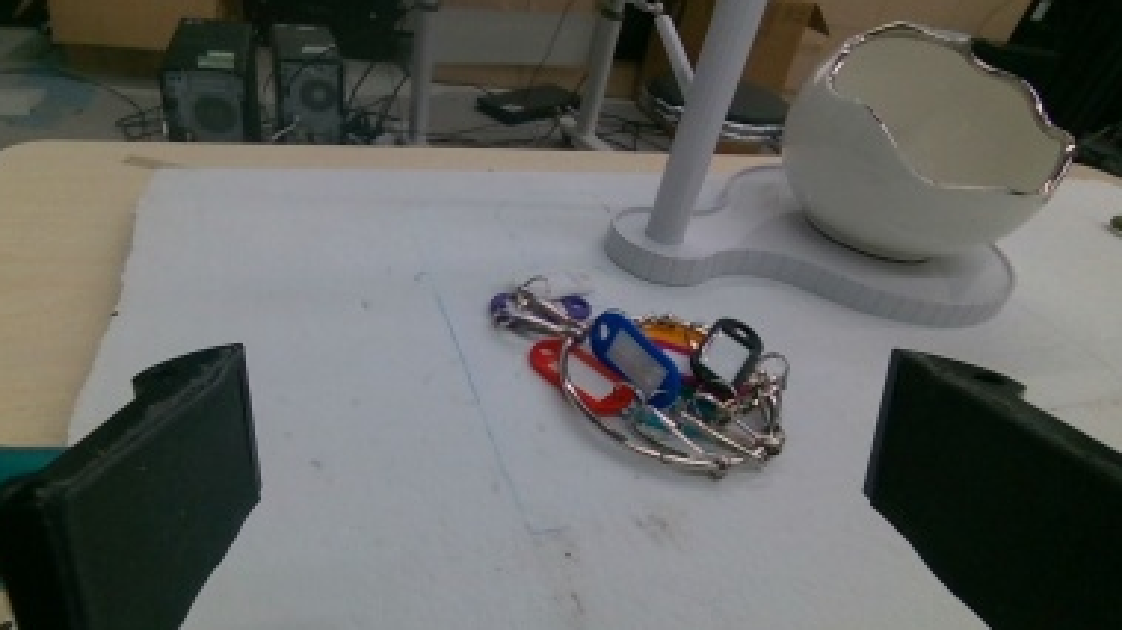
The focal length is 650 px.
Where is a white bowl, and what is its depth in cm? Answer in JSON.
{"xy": [928, 152], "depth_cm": 38.9}
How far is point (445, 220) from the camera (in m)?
0.347
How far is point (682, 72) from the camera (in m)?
0.312
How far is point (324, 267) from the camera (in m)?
0.296
